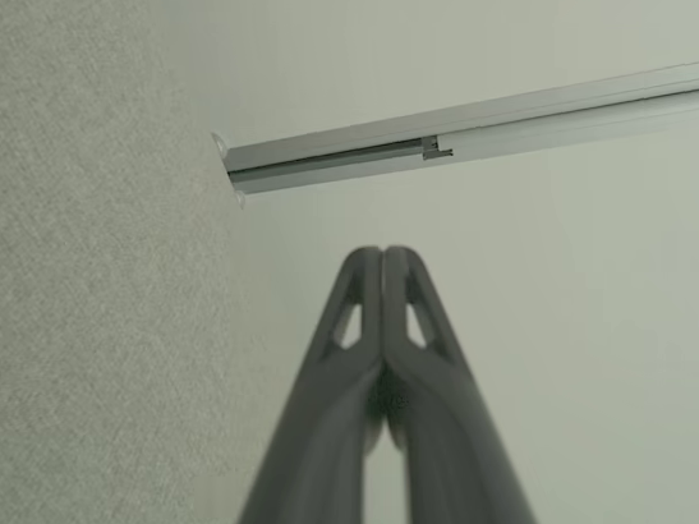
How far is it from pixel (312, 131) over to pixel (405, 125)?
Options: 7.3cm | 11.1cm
11.1cm
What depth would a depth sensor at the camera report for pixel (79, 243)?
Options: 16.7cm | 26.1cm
26.1cm
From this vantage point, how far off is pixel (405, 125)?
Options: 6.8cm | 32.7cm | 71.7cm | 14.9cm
71.7cm
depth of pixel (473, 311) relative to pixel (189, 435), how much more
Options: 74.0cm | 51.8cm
51.8cm
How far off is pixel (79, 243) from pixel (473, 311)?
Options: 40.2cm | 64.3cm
64.3cm
